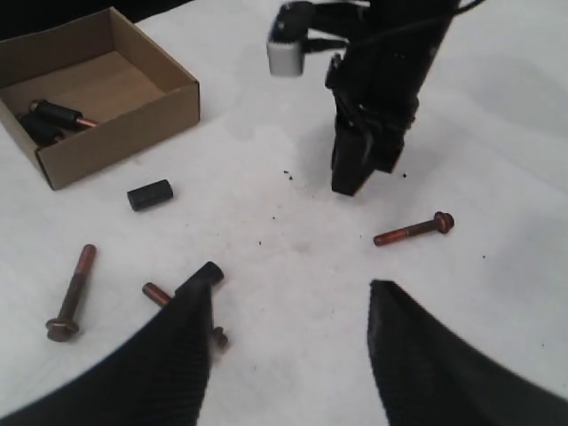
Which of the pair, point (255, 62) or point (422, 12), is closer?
point (422, 12)

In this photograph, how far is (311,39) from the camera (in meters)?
0.299

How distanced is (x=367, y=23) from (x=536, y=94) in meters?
0.361

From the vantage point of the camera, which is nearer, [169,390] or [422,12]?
[169,390]

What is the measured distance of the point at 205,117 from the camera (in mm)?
449

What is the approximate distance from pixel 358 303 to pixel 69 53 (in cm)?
38.2

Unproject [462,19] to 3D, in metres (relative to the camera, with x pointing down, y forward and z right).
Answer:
(-0.254, 0.643, 0.259)

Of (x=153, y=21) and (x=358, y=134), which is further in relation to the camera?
(x=153, y=21)

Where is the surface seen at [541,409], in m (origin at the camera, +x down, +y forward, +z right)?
(0.030, 0.062, 0.036)

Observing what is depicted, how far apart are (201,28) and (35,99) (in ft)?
0.737

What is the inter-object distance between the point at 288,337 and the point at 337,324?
3.8 cm

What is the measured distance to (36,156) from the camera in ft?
1.103

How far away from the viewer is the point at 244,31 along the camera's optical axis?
0.556 metres

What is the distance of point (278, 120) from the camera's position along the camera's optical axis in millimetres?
460

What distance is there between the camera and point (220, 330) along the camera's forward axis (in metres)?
0.299

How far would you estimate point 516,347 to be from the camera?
13.07 inches

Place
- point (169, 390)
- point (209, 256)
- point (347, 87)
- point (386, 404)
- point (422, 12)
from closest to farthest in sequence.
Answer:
1. point (169, 390)
2. point (386, 404)
3. point (422, 12)
4. point (347, 87)
5. point (209, 256)

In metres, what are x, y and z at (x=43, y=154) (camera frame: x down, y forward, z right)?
(-0.030, 0.337, -0.183)

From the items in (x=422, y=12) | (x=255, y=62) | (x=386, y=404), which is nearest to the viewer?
(x=386, y=404)

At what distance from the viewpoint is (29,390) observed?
0.274 metres

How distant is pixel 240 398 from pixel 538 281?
0.263m

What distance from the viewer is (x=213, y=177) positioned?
1.312 ft

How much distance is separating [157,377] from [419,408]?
0.157 feet
